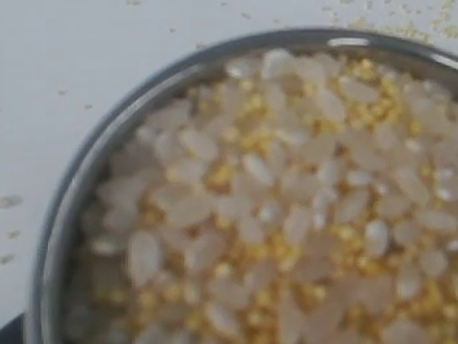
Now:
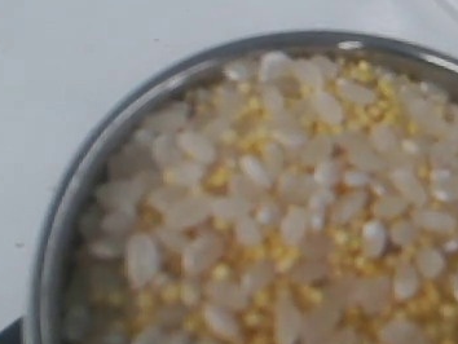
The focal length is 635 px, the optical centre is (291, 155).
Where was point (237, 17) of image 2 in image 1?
out of view
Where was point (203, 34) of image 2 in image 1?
out of view
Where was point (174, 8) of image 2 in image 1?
out of view
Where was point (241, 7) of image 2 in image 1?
out of view
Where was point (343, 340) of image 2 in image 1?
moved
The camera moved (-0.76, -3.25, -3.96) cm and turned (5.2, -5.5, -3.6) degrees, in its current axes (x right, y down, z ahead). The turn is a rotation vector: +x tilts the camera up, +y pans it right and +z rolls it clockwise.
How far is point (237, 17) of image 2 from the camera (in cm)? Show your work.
Match in image 1: out of view, so can't triangulate
Estimated depth ≈ 27.8 cm
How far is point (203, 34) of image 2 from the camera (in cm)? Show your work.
Match in image 1: out of view, so can't triangulate
Estimated depth ≈ 26.9 cm
